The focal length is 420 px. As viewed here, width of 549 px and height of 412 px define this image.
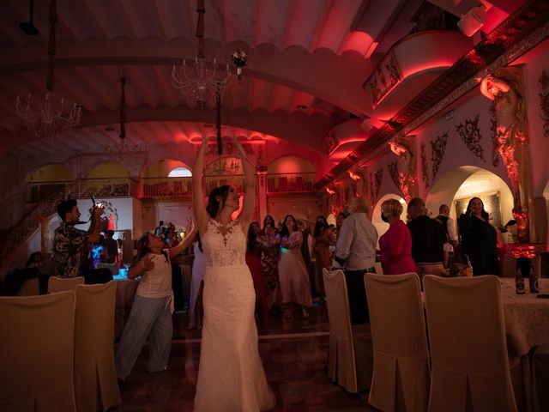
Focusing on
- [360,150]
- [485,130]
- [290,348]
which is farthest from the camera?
[360,150]

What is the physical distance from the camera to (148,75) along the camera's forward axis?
9.61 meters

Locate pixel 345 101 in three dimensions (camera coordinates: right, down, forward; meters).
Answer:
(1.40, -2.06, 8.20)

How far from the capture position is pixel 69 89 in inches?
388

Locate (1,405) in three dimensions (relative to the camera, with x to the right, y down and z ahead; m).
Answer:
(-1.46, 1.07, 2.23)

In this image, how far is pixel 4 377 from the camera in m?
2.24

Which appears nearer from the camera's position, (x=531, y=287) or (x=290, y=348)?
(x=531, y=287)

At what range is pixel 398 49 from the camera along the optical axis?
6195 millimetres

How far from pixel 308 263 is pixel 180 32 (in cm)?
472

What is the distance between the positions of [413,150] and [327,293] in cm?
510

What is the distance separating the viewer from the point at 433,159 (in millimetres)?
7086

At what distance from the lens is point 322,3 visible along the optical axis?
20.9 feet

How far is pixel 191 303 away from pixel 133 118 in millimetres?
7130

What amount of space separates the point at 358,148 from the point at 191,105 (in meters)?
4.26

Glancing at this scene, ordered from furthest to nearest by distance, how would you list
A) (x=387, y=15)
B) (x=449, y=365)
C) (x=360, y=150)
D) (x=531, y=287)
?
(x=360, y=150) → (x=387, y=15) → (x=531, y=287) → (x=449, y=365)

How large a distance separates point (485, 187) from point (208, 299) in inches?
384

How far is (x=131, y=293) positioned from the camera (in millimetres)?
5023

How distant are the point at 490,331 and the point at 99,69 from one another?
362 inches

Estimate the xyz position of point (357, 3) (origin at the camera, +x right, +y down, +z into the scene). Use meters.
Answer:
(1.25, -3.06, 6.30)

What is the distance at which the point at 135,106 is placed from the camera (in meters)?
11.5

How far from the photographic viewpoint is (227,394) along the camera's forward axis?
2.50 m

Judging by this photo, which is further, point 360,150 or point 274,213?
point 274,213

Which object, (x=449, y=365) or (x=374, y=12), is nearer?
(x=449, y=365)
